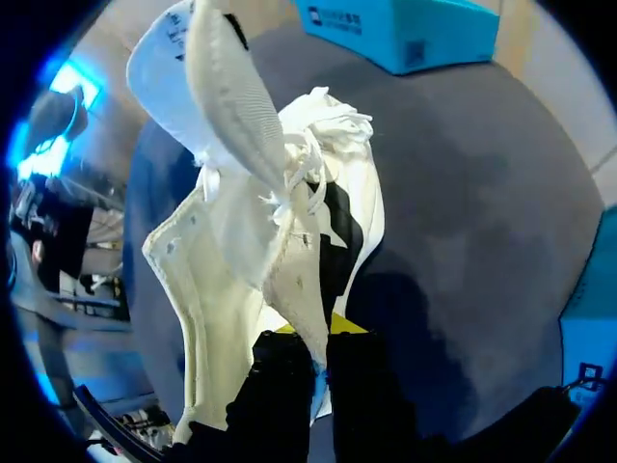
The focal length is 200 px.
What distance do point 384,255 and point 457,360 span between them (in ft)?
0.425

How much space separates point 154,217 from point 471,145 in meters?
0.500

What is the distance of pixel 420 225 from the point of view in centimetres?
17.2

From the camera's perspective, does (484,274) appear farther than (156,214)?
No

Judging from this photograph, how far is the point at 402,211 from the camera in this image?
0.589 feet

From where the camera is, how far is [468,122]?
180 millimetres

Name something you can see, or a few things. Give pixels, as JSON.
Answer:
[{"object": "white shoe", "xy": [288, 240]}]

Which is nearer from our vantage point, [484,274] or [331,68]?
[484,274]

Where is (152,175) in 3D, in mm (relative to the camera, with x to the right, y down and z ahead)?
(-378, -139, 320)

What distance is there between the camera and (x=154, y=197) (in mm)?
293

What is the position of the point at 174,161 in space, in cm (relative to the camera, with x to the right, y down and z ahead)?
(-29.1, -14.9, 30.1)

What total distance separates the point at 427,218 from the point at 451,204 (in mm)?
32

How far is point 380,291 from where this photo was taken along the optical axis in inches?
6.64

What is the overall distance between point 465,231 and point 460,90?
23.2 cm

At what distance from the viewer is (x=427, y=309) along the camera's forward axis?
6.07 inches

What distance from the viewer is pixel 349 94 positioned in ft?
0.755

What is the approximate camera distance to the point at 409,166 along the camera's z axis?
0.188m

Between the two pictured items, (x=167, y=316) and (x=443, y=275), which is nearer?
(x=443, y=275)
